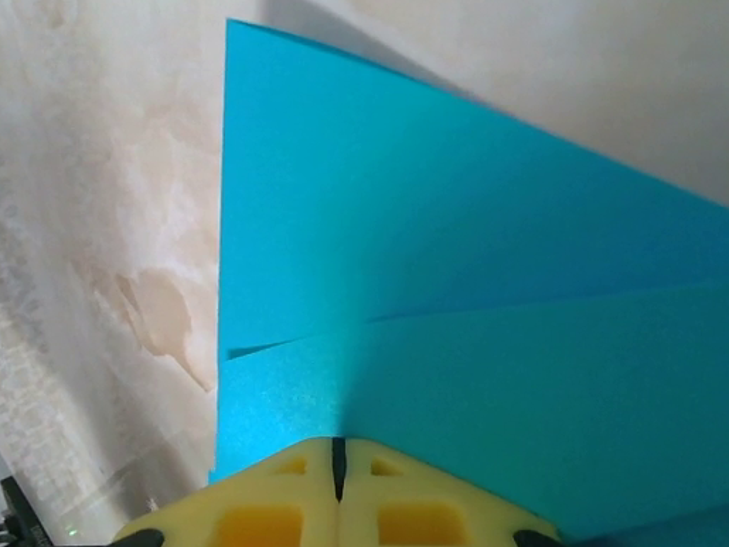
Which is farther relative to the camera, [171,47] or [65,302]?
[65,302]

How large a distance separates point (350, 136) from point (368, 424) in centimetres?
4.6

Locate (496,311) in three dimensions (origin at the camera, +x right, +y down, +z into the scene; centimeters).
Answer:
(1.6, 0.5, 7.0)

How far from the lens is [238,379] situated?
115 mm

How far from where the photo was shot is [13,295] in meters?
0.258

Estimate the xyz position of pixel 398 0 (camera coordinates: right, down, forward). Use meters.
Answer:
(0.004, -0.031, 0.063)

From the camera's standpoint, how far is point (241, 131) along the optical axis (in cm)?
9.0

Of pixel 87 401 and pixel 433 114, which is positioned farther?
pixel 87 401

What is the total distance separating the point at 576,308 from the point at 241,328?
0.067m

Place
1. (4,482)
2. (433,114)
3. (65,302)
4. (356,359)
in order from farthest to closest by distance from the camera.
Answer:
1. (4,482)
2. (65,302)
3. (356,359)
4. (433,114)

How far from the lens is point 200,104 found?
9.8 cm

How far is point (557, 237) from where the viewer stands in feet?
0.200

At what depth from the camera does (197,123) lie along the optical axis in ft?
0.329

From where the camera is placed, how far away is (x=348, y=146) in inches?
3.01

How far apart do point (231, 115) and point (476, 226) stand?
4.6cm

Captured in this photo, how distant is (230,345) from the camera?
11.5 cm

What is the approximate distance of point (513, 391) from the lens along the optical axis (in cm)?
7.1

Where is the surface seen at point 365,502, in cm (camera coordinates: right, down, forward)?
(0.0, 2.9, 7.1)

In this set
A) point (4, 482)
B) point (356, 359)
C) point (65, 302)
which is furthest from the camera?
point (4, 482)

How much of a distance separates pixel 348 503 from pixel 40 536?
0.461m

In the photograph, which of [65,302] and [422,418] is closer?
[422,418]

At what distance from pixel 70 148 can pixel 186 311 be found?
64 millimetres
